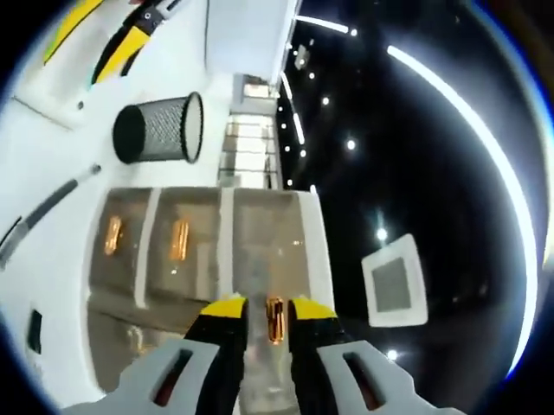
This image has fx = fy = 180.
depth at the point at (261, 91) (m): 5.34
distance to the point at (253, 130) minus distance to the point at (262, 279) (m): 5.54
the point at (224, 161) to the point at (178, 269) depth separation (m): 5.31
